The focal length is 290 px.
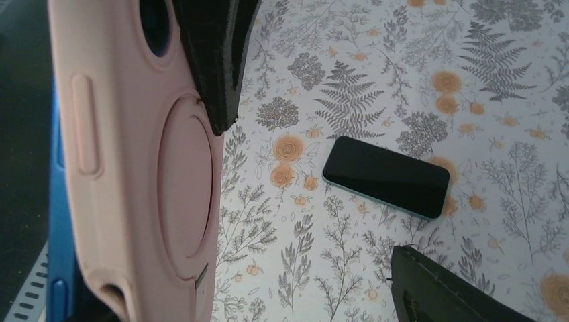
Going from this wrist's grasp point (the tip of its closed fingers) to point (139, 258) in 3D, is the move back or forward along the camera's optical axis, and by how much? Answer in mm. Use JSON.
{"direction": "back", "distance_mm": 37}

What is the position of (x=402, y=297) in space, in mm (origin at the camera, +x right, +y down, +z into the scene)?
(37, 42, 90)

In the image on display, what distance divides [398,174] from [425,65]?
0.629 ft

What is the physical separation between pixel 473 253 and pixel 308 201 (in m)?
0.193

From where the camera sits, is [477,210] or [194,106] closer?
[194,106]

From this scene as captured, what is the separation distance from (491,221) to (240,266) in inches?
11.66

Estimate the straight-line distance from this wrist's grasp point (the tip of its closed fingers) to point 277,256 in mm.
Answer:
251

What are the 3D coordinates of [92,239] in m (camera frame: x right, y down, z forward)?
(-0.037, 0.014, 0.055)

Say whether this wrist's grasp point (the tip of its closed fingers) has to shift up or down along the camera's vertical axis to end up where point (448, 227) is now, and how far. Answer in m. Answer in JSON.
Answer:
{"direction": "down", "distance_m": 0.040}

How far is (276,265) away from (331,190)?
0.114 m

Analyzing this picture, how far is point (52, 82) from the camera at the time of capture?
1.535 ft

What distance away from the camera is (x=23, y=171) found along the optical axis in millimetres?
403

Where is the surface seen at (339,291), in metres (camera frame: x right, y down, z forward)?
(0.059, 0.140, 0.315)

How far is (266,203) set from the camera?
363mm

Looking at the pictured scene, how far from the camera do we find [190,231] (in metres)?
0.087

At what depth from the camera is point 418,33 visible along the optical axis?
45.8 cm

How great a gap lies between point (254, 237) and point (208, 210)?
253 millimetres

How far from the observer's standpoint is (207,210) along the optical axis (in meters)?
0.103

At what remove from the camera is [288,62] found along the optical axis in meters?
0.454

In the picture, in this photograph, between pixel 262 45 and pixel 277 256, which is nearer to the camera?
pixel 277 256

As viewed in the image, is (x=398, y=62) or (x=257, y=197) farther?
(x=398, y=62)

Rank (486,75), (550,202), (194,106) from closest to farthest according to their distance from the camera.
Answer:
(194,106), (550,202), (486,75)

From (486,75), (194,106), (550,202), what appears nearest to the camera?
(194,106)

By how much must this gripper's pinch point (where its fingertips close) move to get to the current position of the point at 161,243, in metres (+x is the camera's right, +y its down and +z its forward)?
(-0.031, -0.015, -0.028)

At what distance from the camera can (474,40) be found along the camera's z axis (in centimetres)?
44.3

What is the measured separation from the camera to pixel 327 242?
337 millimetres

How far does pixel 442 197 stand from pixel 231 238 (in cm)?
25.5
